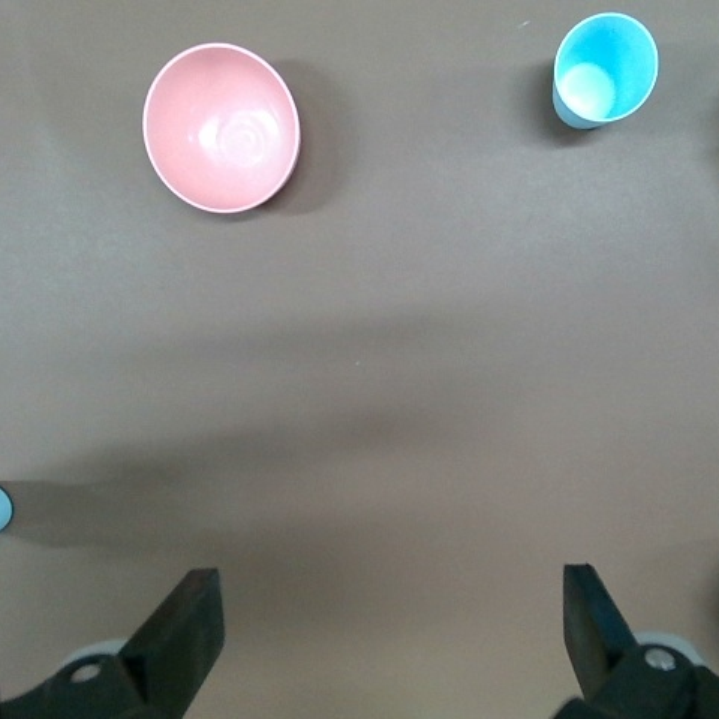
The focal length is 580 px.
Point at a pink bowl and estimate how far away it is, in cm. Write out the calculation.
Location: (222, 123)
Edges: (221, 44), (221, 211)
Span in the image = 211 - 44 = 167 px
Actual span ~ 13.6 cm
Depth = focal length * actual span / span in the image = 580 * 13.6 / 167 = 47.2 cm
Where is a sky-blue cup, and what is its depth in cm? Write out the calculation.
Location: (607, 59)
Edges: (554, 70), (658, 70)
Span in the image = 658 - 554 = 104 px
Actual span ~ 8.4 cm
Depth = focal length * actual span / span in the image = 580 * 8.4 / 104 = 46.8 cm
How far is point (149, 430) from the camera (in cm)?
59.0
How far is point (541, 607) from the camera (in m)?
0.599
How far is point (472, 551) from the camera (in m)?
0.592
